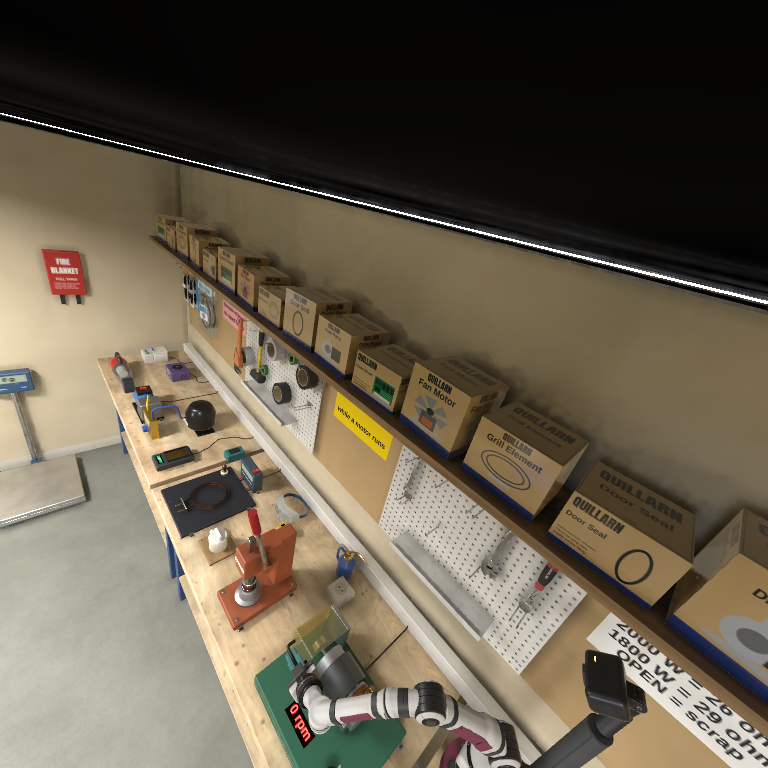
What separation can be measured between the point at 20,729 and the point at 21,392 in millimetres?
1999

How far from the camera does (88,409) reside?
2738 millimetres

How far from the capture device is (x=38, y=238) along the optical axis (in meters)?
2.108

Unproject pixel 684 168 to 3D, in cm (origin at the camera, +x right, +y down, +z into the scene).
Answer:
(2.6, -1.9, 2.9)

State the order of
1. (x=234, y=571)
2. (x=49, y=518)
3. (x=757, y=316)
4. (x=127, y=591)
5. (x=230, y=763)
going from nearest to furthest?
(x=757, y=316)
(x=234, y=571)
(x=230, y=763)
(x=127, y=591)
(x=49, y=518)

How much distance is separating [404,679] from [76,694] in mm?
1668

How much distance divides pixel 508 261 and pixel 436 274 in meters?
0.230

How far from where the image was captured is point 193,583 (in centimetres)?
132.4

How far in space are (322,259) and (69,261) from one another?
6.617 feet

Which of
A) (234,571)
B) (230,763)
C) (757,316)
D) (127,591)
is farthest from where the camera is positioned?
(127,591)

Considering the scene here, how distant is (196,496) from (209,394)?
3.216ft

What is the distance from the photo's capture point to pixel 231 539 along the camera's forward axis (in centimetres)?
150.4

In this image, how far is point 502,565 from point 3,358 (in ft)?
10.697

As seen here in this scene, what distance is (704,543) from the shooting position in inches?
27.17

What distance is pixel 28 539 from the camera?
7.100 ft

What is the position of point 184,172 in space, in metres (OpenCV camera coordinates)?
(-1.408, -1.493, 2.360)

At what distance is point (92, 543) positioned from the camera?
7.309ft

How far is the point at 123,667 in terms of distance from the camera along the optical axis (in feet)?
5.681

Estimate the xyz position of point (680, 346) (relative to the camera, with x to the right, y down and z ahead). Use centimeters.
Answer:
(58.7, -7.4, 66.2)

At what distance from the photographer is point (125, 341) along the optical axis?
8.824 ft

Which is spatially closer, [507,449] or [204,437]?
[507,449]

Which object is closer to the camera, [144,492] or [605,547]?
[605,547]

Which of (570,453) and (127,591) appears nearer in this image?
(570,453)
